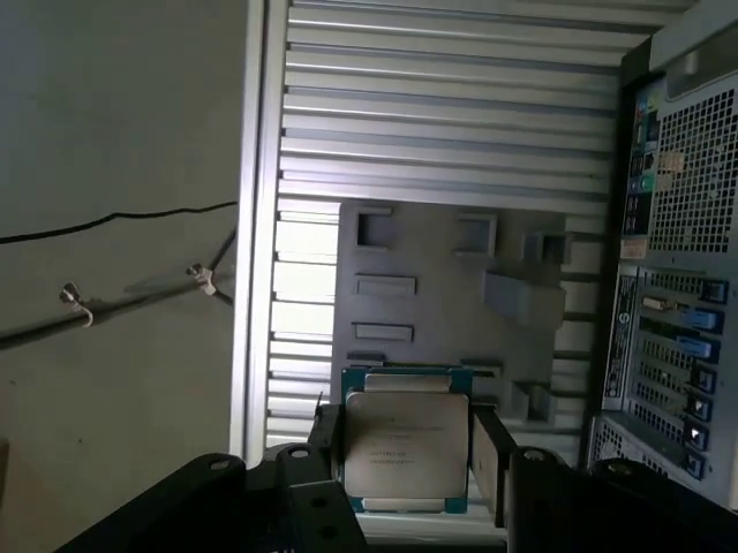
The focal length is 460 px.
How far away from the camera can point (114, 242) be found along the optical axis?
127.5cm

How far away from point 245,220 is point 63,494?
1410mm

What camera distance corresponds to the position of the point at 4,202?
49.72 inches

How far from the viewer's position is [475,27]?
0.425 meters

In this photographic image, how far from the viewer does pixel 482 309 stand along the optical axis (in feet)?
1.457

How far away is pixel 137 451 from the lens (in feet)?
4.406

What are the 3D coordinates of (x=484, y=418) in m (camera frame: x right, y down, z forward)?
(0.038, 0.045, 0.151)

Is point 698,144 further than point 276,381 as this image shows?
No

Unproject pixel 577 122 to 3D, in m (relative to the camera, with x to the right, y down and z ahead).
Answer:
(0.198, -0.153, 0.433)

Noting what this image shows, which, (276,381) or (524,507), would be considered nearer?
(524,507)

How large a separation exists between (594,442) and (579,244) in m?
0.195

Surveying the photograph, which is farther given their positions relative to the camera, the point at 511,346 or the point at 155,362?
the point at 155,362

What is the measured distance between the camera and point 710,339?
309 millimetres

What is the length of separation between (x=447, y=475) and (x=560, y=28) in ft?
1.422

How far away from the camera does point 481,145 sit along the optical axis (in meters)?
0.436

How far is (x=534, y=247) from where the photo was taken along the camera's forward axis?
0.410m

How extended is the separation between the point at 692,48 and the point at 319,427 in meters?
0.382
